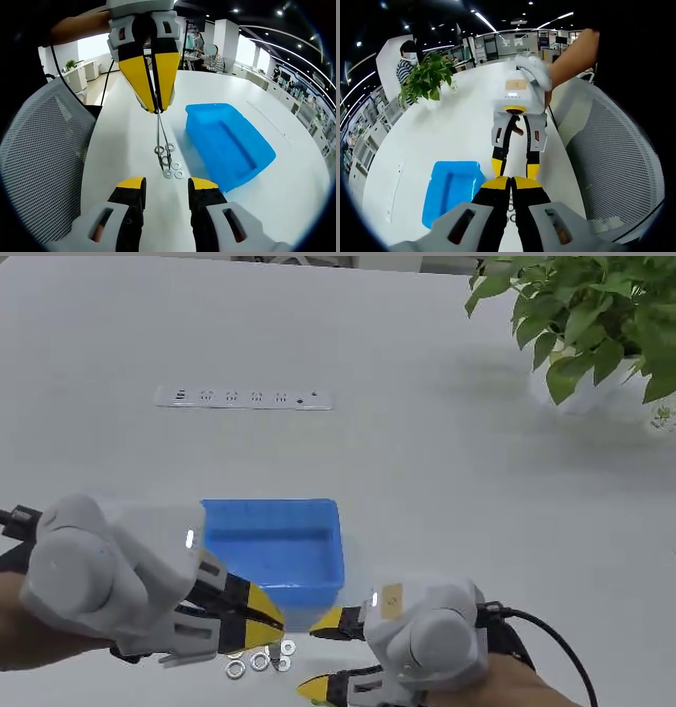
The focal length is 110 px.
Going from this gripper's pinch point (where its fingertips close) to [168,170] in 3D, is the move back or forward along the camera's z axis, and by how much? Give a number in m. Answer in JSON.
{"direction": "forward", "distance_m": 0.039}

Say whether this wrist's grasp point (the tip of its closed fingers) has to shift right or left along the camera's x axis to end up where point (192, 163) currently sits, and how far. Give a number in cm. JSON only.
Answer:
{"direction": "right", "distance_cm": 3.5}

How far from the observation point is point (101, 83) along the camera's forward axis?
2707 mm

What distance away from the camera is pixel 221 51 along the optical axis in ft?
9.904

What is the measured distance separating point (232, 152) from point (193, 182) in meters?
0.141

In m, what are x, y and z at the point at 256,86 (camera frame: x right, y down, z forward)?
(0.829, -0.403, 0.750)

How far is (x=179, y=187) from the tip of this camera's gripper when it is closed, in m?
0.032

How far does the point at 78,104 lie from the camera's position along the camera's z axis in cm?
19.5

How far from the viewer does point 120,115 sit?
26.6 cm

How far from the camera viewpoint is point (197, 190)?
0.077 m

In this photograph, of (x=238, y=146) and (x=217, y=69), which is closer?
(x=238, y=146)

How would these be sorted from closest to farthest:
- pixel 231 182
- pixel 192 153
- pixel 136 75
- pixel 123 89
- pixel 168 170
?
1. pixel 136 75
2. pixel 231 182
3. pixel 168 170
4. pixel 192 153
5. pixel 123 89

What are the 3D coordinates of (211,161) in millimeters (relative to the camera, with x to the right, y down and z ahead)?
(63, 49, 151)

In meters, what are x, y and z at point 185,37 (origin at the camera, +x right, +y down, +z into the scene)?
(0.281, -1.527, 1.389)

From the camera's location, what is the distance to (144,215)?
10.9 centimetres

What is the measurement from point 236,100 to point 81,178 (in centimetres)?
55.7

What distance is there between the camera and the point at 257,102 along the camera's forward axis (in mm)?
410

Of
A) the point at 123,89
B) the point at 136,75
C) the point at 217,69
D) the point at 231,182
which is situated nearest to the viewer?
the point at 136,75

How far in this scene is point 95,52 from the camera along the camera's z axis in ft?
9.092

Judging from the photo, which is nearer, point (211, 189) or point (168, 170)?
point (211, 189)

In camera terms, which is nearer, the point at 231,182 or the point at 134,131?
the point at 231,182

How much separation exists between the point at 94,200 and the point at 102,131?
152 mm

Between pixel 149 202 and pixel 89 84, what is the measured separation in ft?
13.031

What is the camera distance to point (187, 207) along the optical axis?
120mm

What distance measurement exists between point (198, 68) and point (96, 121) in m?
2.413

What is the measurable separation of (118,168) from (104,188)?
42 mm

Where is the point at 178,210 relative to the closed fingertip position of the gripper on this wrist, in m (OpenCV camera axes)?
(0.009, 0.047, -0.008)
